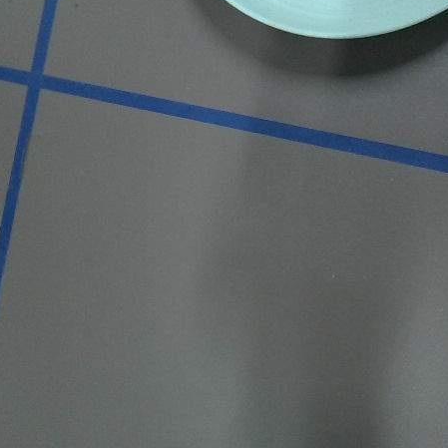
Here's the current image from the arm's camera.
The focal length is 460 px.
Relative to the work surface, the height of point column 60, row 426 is 0 mm.
